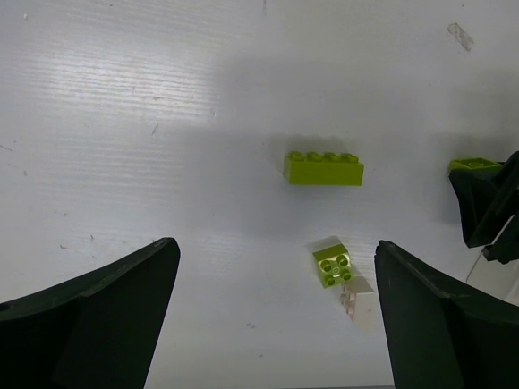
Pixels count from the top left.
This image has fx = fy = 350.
### The green brick at x=332, y=260 right of the gripper? Return a boolean.
True

### 5.8 centimeters forward along the gripper axis — would that still leave it short of the green brick at x=332, y=260? Return a boolean.
True

### Left or right of the gripper: the lime-green brick at x=463, y=164?
Right.

### How far away from the viewer does the lime-green brick at x=463, y=164 sit?
32.8 centimeters.

